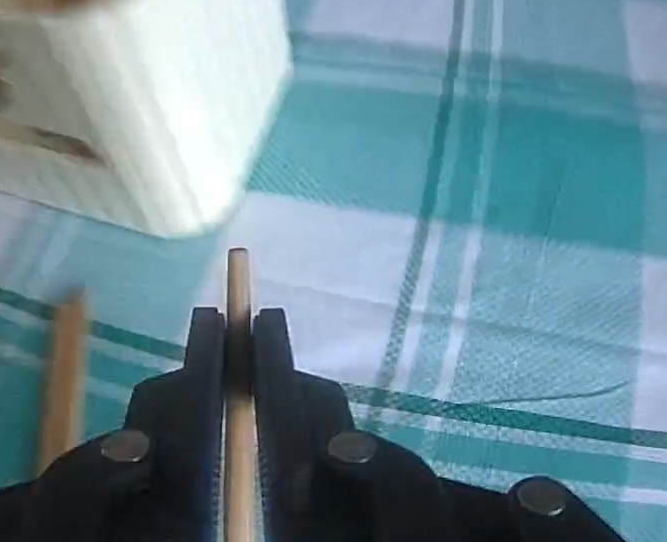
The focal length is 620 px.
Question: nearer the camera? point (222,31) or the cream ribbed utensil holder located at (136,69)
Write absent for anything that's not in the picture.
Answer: the cream ribbed utensil holder located at (136,69)

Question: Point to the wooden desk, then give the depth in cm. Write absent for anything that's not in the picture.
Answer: absent

